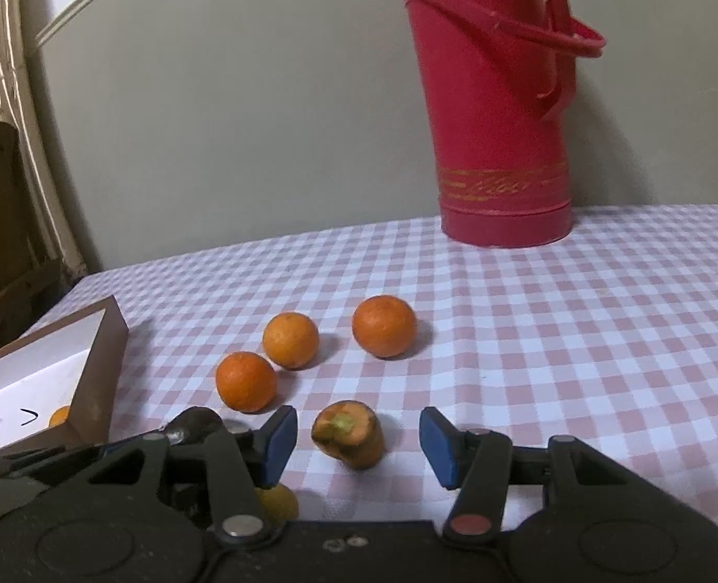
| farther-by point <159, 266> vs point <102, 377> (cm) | 30.7 |
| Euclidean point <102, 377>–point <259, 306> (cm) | 16.0 |
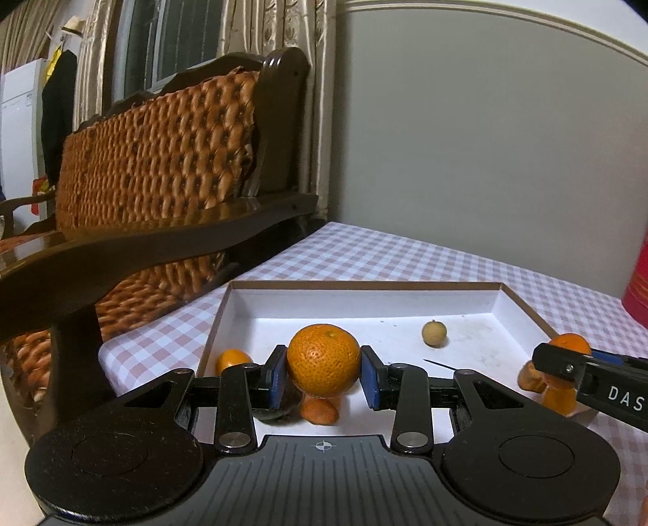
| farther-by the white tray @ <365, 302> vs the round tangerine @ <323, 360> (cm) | 19.6 |
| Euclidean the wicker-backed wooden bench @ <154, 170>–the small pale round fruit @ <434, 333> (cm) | 75.4 |
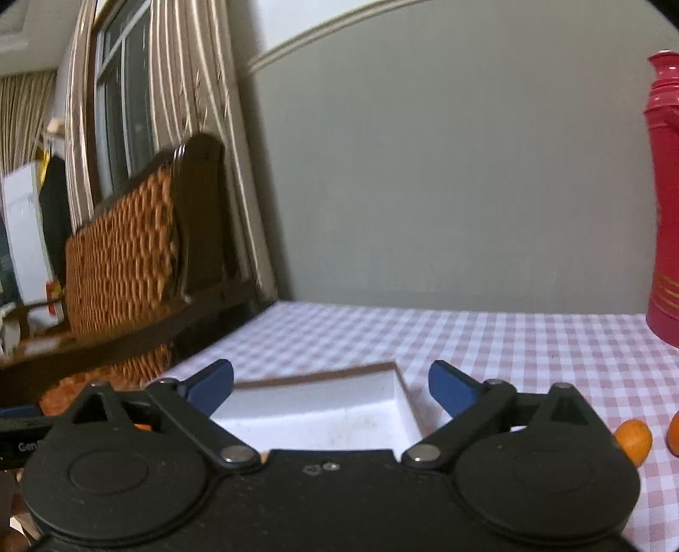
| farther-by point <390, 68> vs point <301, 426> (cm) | 15.9 |
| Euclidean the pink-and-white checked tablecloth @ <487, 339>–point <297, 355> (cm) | 25.6 |
